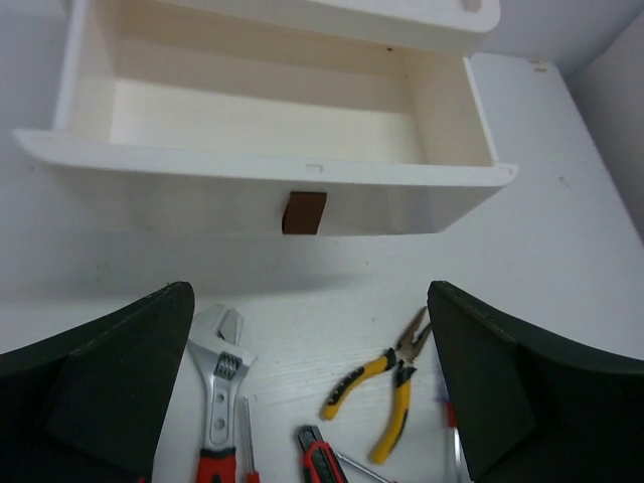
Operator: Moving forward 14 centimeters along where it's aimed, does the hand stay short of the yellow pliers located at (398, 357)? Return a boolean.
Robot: false
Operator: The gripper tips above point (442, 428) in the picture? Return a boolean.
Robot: true
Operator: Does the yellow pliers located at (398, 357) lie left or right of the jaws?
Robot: right
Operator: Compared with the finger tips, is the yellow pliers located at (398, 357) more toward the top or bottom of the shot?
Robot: bottom
